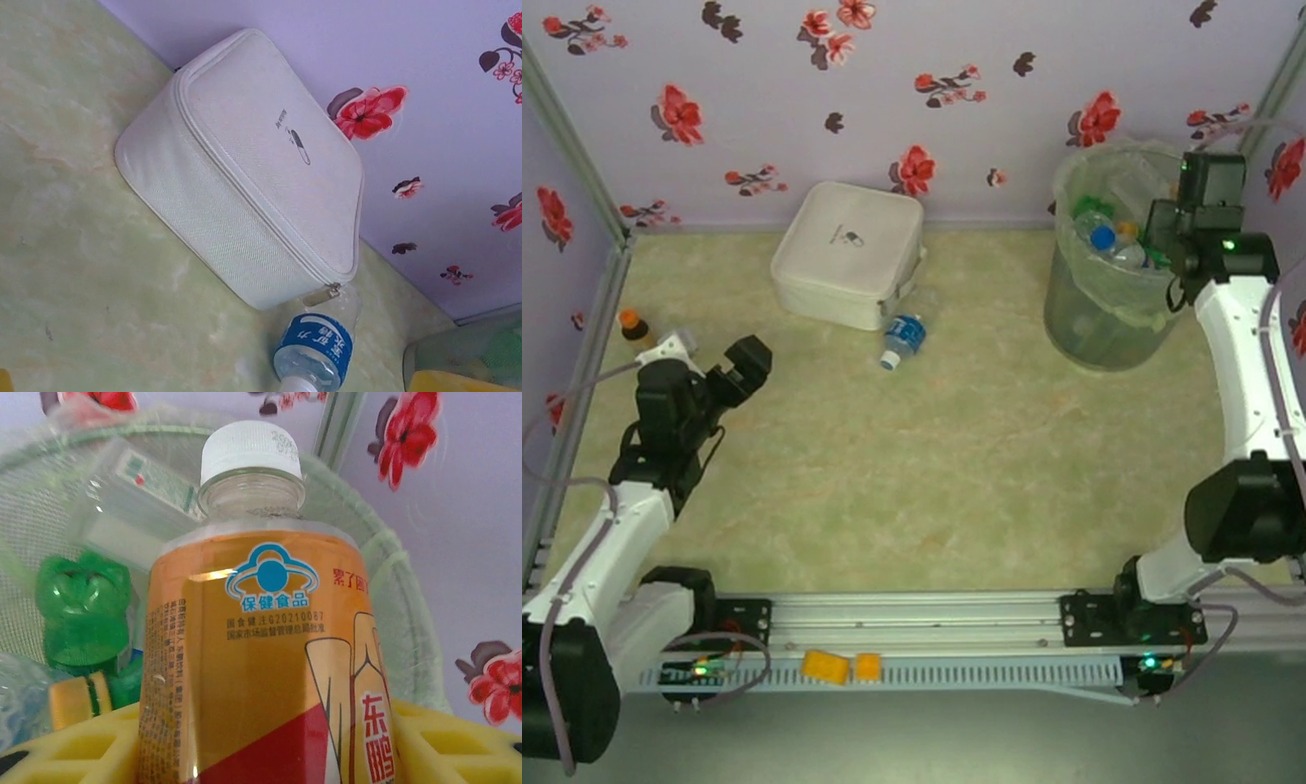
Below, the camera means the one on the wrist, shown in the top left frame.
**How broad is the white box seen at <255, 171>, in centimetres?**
~21.0 cm

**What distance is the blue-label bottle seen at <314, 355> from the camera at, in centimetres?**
~33.0 cm

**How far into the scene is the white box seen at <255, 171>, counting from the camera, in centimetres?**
~31.0 cm

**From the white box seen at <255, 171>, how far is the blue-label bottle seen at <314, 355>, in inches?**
~6.3 in

